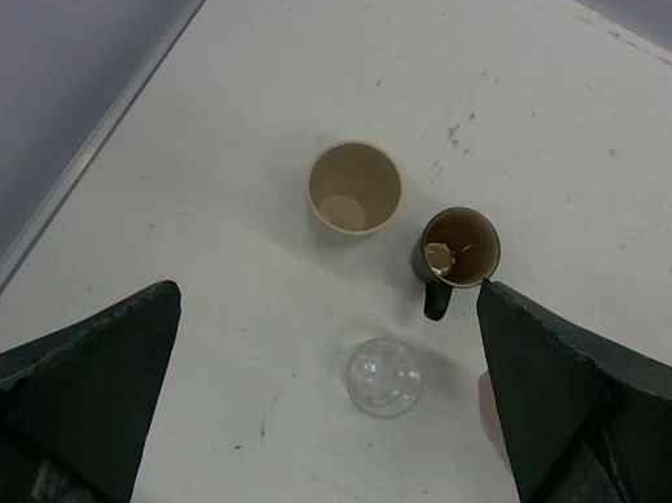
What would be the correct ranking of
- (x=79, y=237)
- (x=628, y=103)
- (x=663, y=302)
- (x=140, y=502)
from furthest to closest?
(x=628, y=103) → (x=663, y=302) → (x=79, y=237) → (x=140, y=502)

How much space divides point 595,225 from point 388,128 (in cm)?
24.3

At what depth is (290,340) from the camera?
47.4 cm

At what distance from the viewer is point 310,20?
54.5 centimetres

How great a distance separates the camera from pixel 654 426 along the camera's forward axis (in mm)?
68

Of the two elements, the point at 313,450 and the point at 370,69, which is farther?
the point at 370,69

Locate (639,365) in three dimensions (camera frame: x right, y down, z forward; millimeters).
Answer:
(54, 20, 89)

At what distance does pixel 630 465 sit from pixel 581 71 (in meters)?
0.599

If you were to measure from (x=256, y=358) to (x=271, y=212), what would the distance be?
5.45 inches

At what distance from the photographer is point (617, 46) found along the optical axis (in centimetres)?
58.0

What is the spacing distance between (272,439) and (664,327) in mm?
410

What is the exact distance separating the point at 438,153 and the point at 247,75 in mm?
214

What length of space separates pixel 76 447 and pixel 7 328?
42.5cm

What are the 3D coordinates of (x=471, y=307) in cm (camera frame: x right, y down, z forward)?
(13.3, 5.5, 49.8)

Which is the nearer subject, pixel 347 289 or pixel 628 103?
pixel 347 289

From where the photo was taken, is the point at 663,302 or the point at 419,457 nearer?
the point at 419,457

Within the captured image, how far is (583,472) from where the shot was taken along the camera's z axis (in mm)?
89

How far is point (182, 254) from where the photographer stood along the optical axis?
47.9cm

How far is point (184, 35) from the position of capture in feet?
1.727

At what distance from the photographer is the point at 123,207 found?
18.98 inches

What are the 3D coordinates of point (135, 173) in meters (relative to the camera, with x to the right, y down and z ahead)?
(-0.192, -0.075, 0.490)

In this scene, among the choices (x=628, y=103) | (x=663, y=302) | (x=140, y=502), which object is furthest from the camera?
(x=628, y=103)

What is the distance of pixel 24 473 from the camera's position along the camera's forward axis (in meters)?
0.083
